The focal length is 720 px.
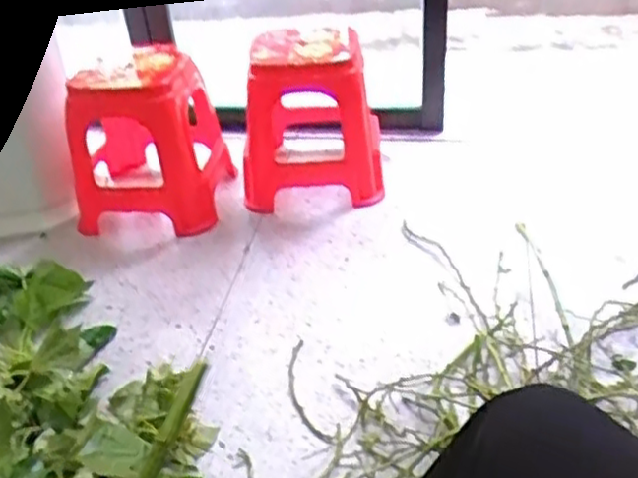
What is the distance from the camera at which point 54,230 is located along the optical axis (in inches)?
65.58

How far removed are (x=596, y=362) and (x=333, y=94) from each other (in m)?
0.748

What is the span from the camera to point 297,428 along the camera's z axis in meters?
1.158

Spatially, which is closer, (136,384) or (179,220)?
(136,384)

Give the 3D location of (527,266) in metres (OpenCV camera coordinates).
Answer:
(0.387, 0.050, 1.329)

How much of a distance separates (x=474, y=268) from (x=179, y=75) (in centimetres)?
79.0

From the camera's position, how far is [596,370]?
3.888 feet

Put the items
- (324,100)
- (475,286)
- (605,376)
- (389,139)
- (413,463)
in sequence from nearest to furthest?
(413,463) → (605,376) → (475,286) → (324,100) → (389,139)

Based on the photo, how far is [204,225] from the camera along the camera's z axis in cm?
163.9

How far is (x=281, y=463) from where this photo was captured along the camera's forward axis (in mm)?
1106

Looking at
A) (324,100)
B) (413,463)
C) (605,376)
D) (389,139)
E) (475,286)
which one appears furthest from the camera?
(389,139)

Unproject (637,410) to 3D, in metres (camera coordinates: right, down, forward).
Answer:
(0.494, 0.266, 1.105)

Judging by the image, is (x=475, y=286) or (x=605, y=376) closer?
(x=605, y=376)

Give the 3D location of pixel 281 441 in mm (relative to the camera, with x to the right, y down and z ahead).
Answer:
(-61, 324, 1143)

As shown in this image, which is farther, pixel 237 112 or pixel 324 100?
pixel 237 112

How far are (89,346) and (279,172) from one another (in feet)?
1.927

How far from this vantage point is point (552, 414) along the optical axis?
1.791 feet

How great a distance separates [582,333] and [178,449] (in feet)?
2.314

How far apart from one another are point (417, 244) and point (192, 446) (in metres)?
0.659

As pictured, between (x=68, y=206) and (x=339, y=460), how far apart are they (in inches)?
37.52

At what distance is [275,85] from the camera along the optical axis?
5.088ft

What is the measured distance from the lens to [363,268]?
148.4cm

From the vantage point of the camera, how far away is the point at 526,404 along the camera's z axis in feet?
1.841
